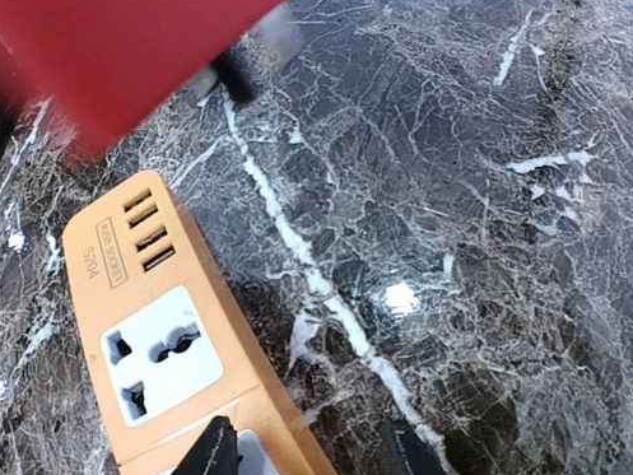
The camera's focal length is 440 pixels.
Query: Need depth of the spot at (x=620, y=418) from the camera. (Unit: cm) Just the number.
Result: 10.3
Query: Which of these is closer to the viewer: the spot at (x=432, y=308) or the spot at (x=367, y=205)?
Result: spot at (x=432, y=308)
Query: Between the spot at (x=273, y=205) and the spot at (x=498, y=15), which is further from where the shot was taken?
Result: spot at (x=498, y=15)
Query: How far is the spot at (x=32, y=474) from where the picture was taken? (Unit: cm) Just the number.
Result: 13.1
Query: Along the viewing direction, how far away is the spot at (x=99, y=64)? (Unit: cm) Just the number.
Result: 2.9
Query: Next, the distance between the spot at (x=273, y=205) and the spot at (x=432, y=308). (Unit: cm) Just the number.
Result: 7.8
